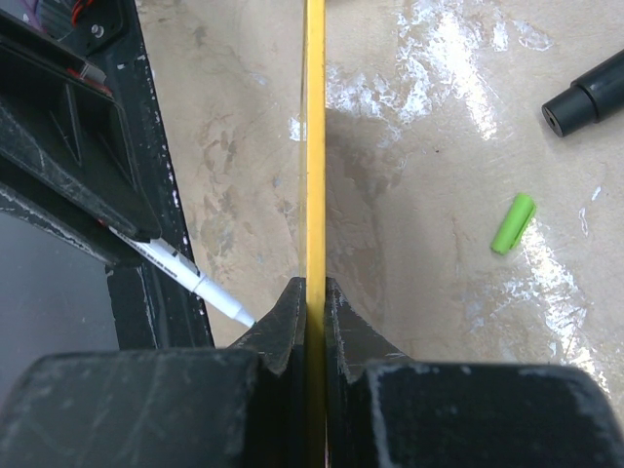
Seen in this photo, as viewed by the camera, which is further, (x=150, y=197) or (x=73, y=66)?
(x=150, y=197)

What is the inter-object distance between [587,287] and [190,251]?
0.325m

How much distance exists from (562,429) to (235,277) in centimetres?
33.6

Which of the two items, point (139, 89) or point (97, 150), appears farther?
point (139, 89)

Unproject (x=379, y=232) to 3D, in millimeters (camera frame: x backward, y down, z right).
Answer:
(-299, -6, 47)

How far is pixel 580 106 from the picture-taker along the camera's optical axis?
0.228 metres

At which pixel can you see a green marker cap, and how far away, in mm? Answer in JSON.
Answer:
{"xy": [511, 224], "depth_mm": 256}

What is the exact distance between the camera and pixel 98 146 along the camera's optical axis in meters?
0.169

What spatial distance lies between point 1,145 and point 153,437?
0.503 feet

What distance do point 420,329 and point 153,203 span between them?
28.9cm

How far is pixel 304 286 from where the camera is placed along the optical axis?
124mm

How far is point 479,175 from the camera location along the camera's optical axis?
27.3 cm

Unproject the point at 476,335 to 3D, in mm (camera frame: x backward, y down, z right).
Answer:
(-267, 67, 110)

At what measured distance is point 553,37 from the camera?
0.259 m

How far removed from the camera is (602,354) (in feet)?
0.780

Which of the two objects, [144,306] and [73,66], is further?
[144,306]

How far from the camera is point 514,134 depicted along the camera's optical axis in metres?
0.265

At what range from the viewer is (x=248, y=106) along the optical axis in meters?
0.357
